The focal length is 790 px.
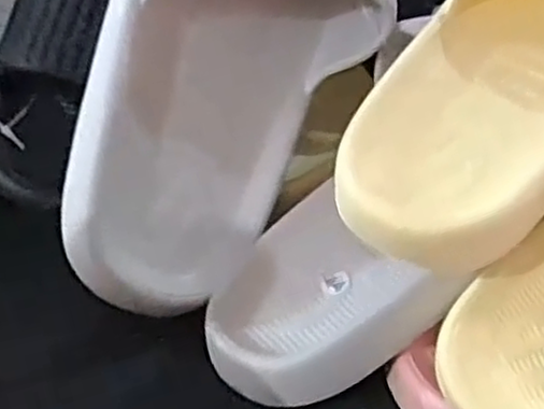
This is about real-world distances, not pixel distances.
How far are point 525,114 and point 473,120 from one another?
0.072 ft

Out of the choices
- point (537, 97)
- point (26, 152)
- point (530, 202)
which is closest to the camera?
point (530, 202)

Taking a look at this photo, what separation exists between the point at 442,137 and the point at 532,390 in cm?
10.2

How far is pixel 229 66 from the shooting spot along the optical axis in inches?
15.42

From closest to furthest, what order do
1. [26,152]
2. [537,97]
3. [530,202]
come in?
[530,202] → [537,97] → [26,152]

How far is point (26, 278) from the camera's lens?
1.246 ft

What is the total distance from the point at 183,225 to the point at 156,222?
1.2 cm

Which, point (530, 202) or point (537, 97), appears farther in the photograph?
point (537, 97)

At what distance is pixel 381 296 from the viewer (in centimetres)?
33.4

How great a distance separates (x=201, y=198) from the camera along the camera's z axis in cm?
37.3

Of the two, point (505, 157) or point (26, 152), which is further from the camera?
point (26, 152)

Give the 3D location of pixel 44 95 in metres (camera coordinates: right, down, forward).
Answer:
(-0.100, -0.049, 0.384)

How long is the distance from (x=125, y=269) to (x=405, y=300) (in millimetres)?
121

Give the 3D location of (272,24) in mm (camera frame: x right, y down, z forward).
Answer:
(2, -89, 403)

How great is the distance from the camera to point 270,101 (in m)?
0.396

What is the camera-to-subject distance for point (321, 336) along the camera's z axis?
13.00 inches

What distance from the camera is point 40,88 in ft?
1.260

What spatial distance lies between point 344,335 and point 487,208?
0.088 meters

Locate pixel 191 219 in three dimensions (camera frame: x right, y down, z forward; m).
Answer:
(-0.035, 0.007, 0.369)

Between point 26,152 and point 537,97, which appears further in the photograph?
point 26,152

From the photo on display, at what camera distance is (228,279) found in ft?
1.188

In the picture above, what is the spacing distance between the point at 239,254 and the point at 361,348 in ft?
0.255

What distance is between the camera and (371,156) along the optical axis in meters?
0.289
